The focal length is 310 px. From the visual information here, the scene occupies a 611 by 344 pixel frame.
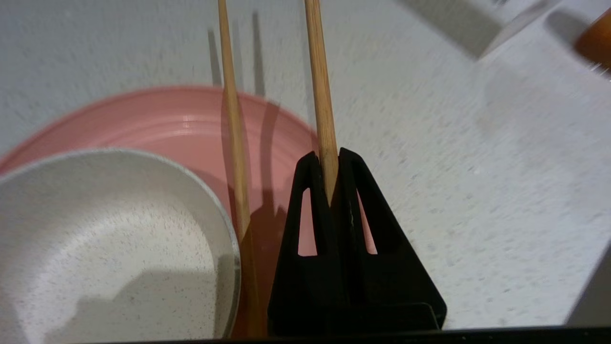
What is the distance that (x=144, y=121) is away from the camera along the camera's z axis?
0.195 metres

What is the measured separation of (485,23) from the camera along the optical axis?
10.66 inches

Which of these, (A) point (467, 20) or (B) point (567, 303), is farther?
(A) point (467, 20)

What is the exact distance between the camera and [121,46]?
0.247m

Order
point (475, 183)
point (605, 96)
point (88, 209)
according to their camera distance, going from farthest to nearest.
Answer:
point (605, 96) → point (475, 183) → point (88, 209)

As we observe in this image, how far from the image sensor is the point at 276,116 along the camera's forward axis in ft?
0.638

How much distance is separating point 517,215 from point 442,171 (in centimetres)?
5.9

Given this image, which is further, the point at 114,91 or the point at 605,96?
the point at 605,96

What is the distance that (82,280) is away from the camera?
0.155m

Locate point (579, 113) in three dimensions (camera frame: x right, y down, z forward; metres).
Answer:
(0.254, -0.057, 0.283)

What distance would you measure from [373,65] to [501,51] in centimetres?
14.7

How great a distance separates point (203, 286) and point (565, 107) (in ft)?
1.120

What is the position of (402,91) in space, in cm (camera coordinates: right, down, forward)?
(8.2, -6.9, 25.8)

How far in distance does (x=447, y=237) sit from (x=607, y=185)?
159mm

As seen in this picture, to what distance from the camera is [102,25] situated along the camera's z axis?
0.256 metres

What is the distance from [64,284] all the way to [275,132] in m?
0.136

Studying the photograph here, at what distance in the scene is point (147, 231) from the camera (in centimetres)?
16.9

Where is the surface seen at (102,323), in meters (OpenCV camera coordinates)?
(-0.097, 0.072, 0.150)

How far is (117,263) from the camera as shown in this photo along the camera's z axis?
16.1cm

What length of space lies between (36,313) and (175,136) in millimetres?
114

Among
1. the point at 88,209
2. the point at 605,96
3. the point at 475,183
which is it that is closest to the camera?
the point at 88,209

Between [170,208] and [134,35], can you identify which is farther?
[134,35]

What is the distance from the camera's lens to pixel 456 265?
0.624ft
